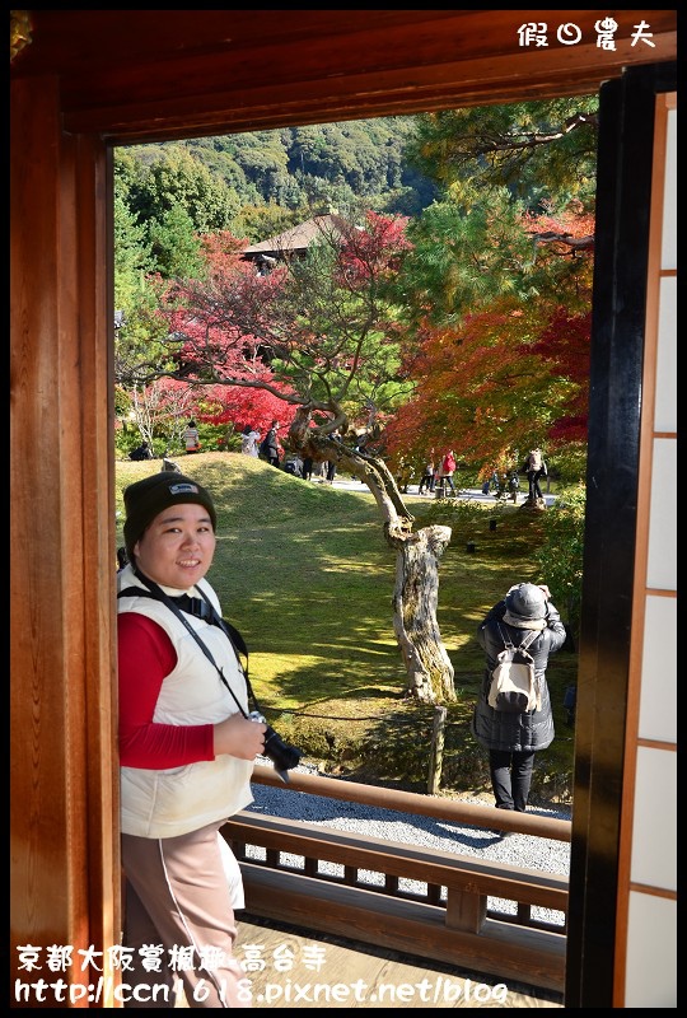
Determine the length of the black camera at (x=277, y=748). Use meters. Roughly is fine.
0.2m end to end.
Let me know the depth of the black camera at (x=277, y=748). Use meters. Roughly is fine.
I'd say 3.2m.
